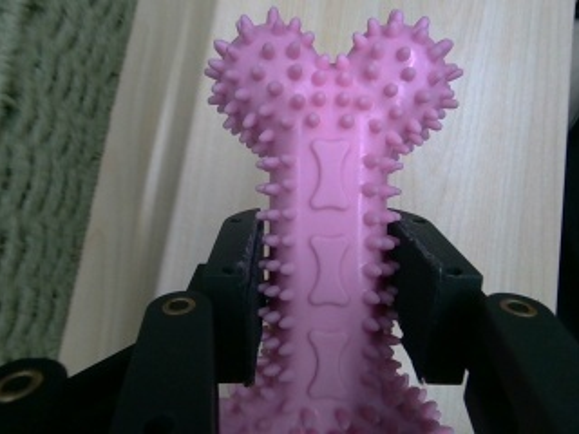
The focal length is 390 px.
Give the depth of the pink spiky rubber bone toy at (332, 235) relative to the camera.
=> 0.072m
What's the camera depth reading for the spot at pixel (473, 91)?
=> 0.205m
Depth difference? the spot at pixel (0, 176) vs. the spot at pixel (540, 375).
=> 0.087m
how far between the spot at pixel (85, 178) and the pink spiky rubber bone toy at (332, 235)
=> 0.161m
